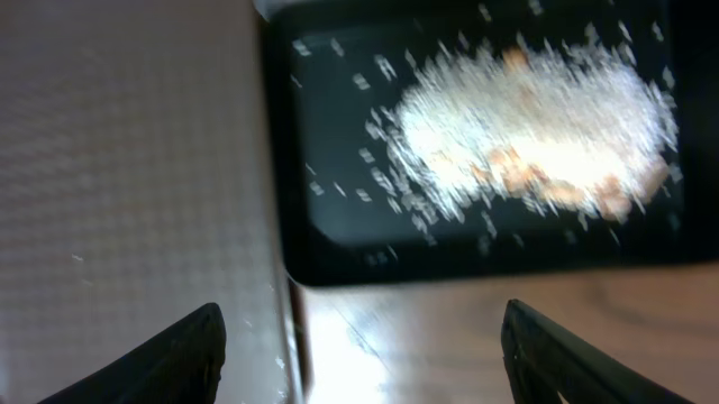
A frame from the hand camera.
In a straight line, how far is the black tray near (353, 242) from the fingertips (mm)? roughly 172 millimeters
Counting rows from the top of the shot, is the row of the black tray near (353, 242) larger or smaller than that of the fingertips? smaller
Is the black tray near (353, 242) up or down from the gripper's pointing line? down
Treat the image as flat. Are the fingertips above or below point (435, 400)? above
